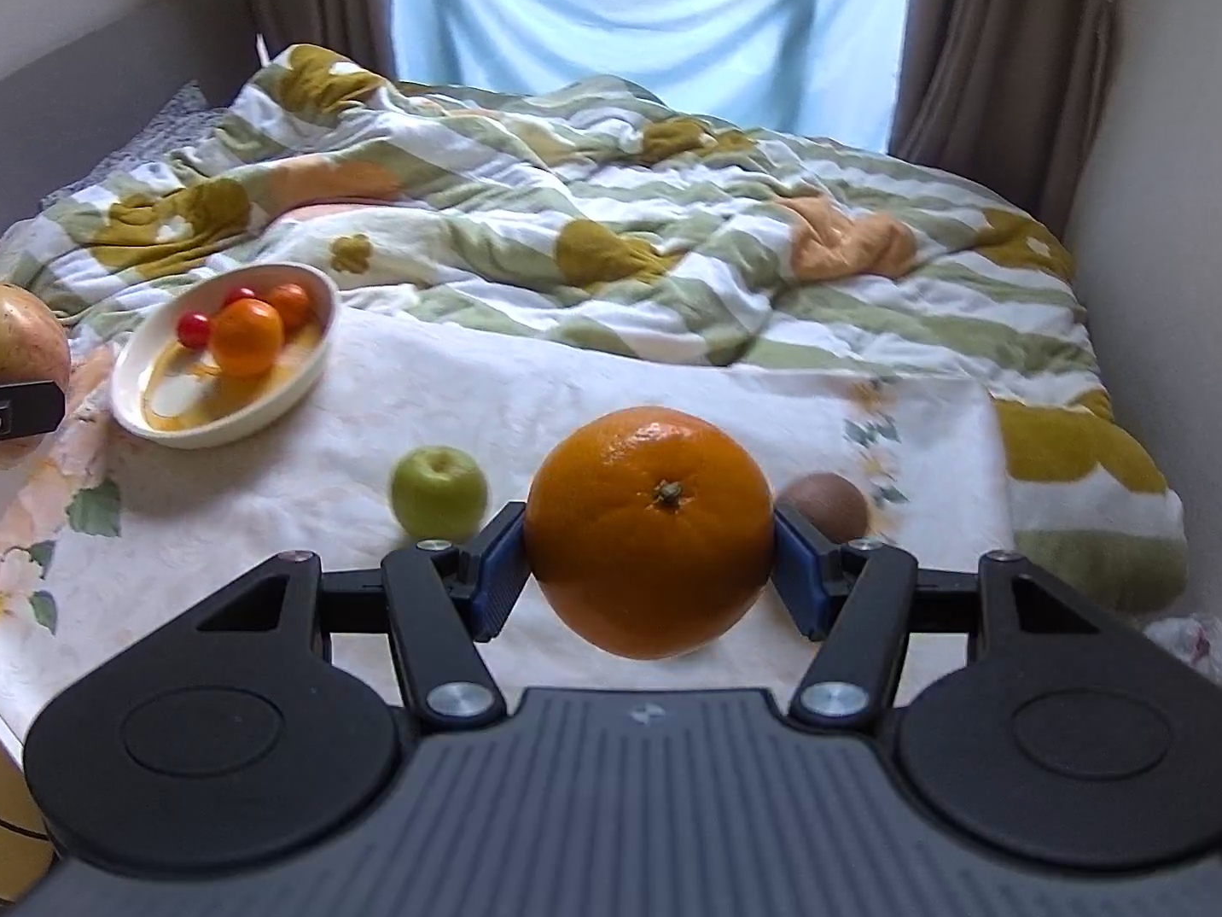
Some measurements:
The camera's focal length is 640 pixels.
Operator: To bring the camera into contact with one of the kiwi at [829, 500] or the big orange at [648, 519], which needs more travel?
Robot: the kiwi
Operator: Suppose this picture is shown in an ordinary, unmirrored preview. Does the green apple at [439, 493] appear on the left or right side of the big orange at [648, 519]?
Robot: left
Operator: For a person standing where the camera is and facing the same way, which hand, left or right, is farther from the kiwi at [829, 500]?
Robot: left
Operator: If a portrait-mode effect kept the foreground crisp and blurred the background, which of the big orange at [648, 519] or the kiwi at [829, 500] would end up blurrier?
Robot: the kiwi
Operator: Scanning the photo from left to right, which object comes up first: the green apple at [439, 493] or the big orange at [648, 519]?
Robot: the green apple
Operator: For someone facing the lens head-on, which arm, left or right, would have to reach across their body to touch the kiwi at [829, 500]?
Robot: right
